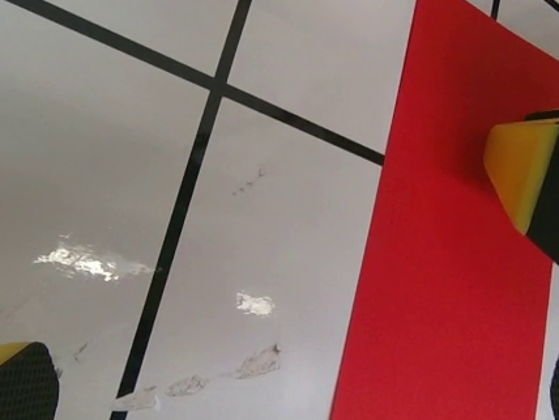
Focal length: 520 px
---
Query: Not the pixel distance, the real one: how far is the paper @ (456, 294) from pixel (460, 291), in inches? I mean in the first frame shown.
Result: 0.1
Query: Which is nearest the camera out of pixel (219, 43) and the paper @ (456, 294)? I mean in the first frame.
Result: pixel (219, 43)
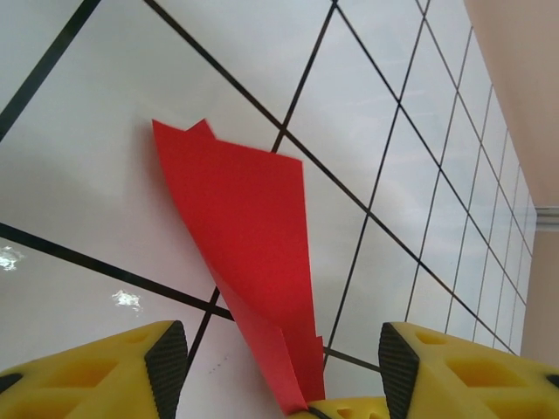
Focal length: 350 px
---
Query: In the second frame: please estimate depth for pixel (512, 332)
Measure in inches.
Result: 23.0
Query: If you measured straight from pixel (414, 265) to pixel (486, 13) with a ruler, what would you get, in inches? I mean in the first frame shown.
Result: 4.1
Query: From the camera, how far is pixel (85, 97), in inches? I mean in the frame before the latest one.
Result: 5.0
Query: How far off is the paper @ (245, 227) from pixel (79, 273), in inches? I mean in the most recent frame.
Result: 2.9
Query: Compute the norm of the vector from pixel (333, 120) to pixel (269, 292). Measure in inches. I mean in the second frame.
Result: 4.6
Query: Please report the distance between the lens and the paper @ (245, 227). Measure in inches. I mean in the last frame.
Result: 6.6
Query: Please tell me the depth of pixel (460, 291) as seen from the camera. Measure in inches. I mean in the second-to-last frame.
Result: 7.4
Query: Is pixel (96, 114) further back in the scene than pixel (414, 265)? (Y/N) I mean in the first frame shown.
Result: N
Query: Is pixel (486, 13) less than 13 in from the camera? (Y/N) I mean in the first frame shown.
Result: Y
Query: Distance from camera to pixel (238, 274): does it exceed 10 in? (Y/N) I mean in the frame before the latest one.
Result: N
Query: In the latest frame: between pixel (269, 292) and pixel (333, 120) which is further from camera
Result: pixel (333, 120)
